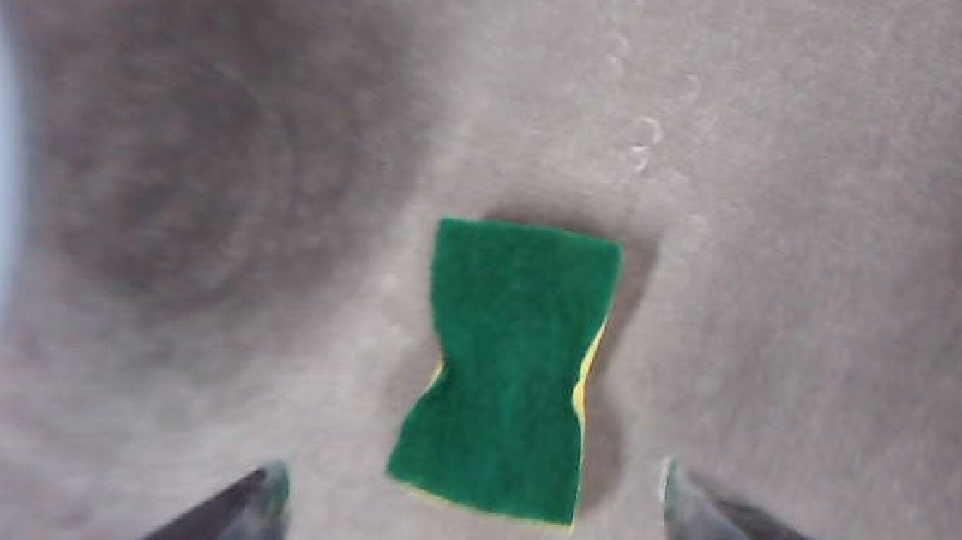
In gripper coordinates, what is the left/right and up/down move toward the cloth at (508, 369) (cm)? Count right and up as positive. [+1, -3]
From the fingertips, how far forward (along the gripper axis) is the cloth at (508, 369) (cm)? 12
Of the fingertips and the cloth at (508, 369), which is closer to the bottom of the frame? the fingertips
